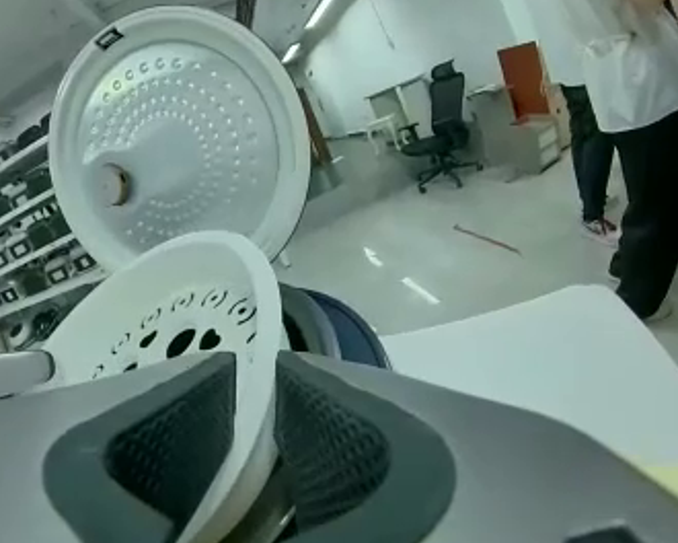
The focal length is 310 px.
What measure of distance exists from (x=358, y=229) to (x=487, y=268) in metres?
1.253

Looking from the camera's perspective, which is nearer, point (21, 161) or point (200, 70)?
point (200, 70)

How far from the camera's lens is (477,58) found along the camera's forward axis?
256.9 centimetres

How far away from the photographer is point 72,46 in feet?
5.497

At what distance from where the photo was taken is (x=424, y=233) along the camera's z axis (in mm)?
2349

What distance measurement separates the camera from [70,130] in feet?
0.675

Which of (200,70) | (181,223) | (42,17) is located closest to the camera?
(200,70)

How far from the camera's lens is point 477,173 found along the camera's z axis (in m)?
2.820

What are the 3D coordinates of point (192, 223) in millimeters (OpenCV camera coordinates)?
(-132, -41, 258)

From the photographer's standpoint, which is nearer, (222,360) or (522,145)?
(222,360)

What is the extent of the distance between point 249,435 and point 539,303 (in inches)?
17.61

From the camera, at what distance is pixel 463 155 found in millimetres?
2939

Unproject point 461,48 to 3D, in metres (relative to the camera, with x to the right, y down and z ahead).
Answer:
(1.350, -2.110, 2.622)

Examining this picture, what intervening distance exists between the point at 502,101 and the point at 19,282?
15.900 ft

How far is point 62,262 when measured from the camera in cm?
215.1

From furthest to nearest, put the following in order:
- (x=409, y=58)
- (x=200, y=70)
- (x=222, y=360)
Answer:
1. (x=409, y=58)
2. (x=200, y=70)
3. (x=222, y=360)

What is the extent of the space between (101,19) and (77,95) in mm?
3019

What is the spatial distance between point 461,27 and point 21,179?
4.560 m

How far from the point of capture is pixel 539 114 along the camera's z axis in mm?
2331

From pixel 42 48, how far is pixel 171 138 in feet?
11.431

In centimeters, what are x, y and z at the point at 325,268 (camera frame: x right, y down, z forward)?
(-9.9, -2.1, 241.2)

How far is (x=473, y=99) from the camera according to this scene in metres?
2.608

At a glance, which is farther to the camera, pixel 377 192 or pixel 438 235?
pixel 377 192
